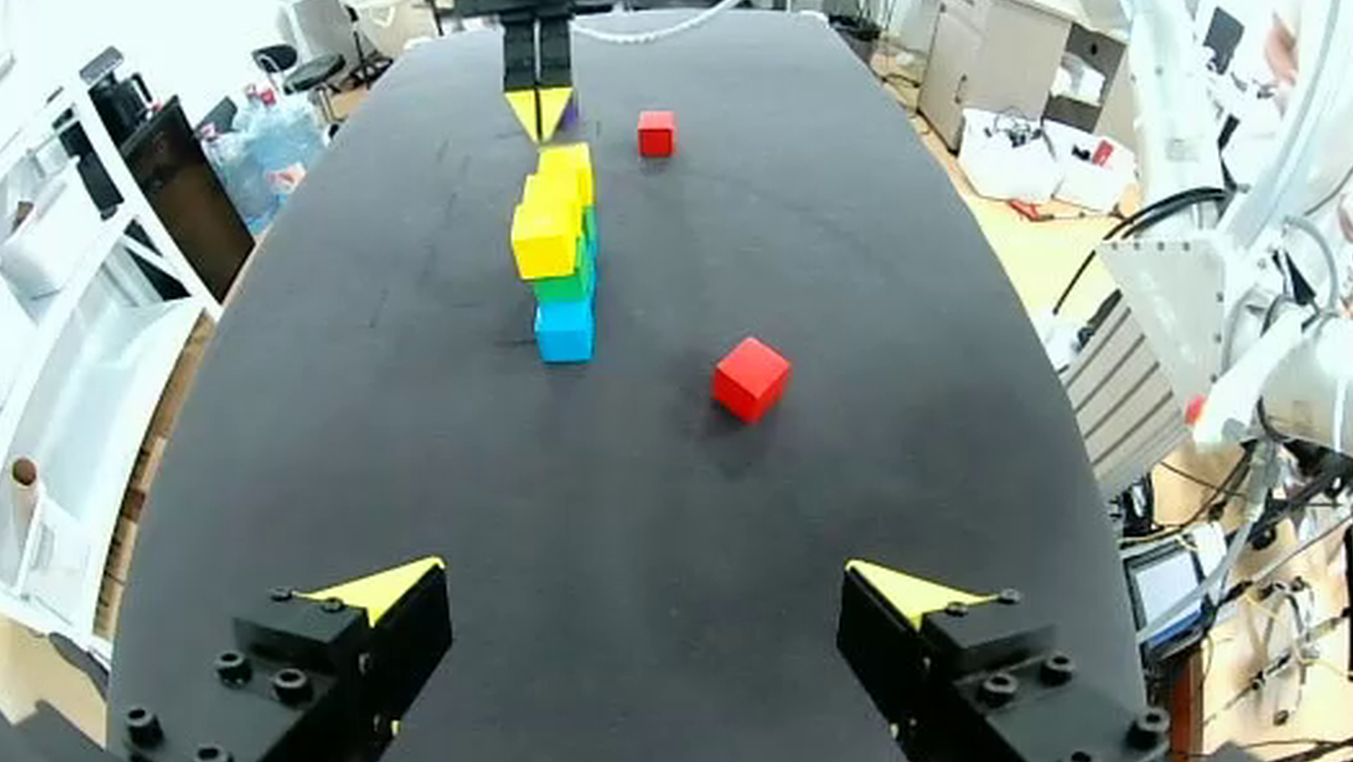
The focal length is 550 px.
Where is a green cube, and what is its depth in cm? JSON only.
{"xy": [569, 288], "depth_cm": 31.2}
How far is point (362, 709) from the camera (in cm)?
6.4
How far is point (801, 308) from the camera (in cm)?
35.5
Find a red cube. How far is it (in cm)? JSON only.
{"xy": [752, 378], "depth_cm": 29.1}
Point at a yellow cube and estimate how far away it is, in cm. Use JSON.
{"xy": [546, 244], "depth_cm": 28.1}
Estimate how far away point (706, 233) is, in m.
0.403
